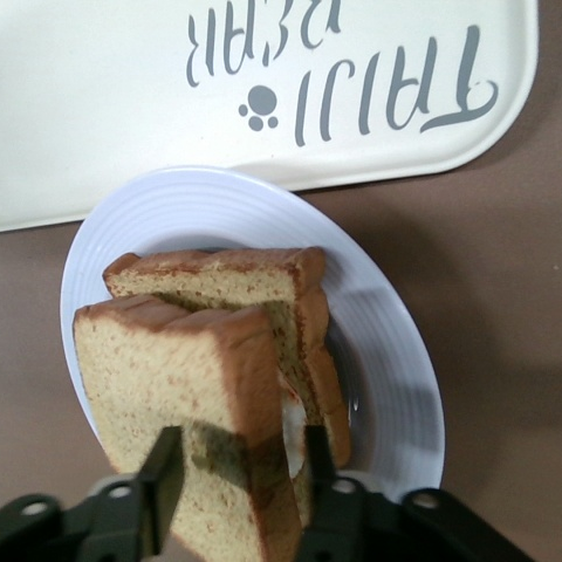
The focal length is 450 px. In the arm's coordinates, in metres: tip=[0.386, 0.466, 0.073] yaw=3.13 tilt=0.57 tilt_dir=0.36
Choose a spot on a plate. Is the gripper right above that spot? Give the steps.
Plate: pixel (388, 376)
Spot straight below the gripper: (243, 447)
Gap right in the picture ≈ 0.039 m
Gap up in the picture ≈ 0.018 m
Picture right, in the arm's axes = (cos(yaw), sin(yaw)) = (cos(3.13), sin(3.13)) = (-1.000, 0.012)
Picture up, in the arm's axes = (-sin(yaw), cos(yaw)) = (-0.012, -1.000)
Move = gap right × picture right + gap up × picture up = 0.039 × (-1.000, 0.012) + 0.018 × (-0.012, -1.000) = (-0.039, -0.018) m
New position = tip + move = (0.386, 0.466) + (-0.039, -0.018) = (0.347, 0.448) m
Distance to move = √((-0.039)² + (-0.018)²) = 0.043 m
Lined up (within 0.02 m)? 0.043 ≥ 0.02, so no
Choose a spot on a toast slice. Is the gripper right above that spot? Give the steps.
Toast slice: pixel (212, 274)
Spot straight below the gripper: (243, 447)
Gap right in the picture ≈ -0.033 m
Gap up in the picture ≈ 0.054 m
Picture right, in the arm's axes = (cos(yaw), sin(yaw)) = (cos(3.13), sin(3.13)) = (-1.000, 0.012)
Picture up, in the arm's axes = (-sin(yaw), cos(yaw)) = (-0.012, -1.000)
Move = gap right × picture right + gap up × picture up = -0.033 × (-1.000, 0.012) + 0.054 × (-0.012, -1.000) = (0.032, -0.054) m
New position = tip + move = (0.386, 0.466) + (0.032, -0.054) = (0.418, 0.412) m
Distance to move = √(0.032² + (-0.054)²) = 0.063 m
Lined up (within 0.02 m)? 0.063 ≥ 0.02, so no
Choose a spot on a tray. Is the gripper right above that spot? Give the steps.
Tray: pixel (131, 95)
Spot straight below the gripper: (243, 447)
Gap right in the picture ≈ -0.112 m
Gap up in the picture ≈ 0.129 m
Picture right, in the arm's axes = (cos(yaw), sin(yaw)) = (cos(3.13), sin(3.13)) = (-1.000, 0.012)
Picture up, in the arm's axes = (-sin(yaw), cos(yaw)) = (-0.012, -1.000)
Move = gap right × picture right + gap up × picture up = -0.112 × (-1.000, 0.012) + 0.129 × (-0.012, -1.000) = (0.110, -0.130) m
New position = tip + move = (0.386, 0.466) + (0.110, -0.130) = (0.496, 0.336) m
Distance to move = √(0.110² + (-0.130)²) = 0.170 m
Lined up (within 0.02 m)? 0.170 ≥ 0.02, so no
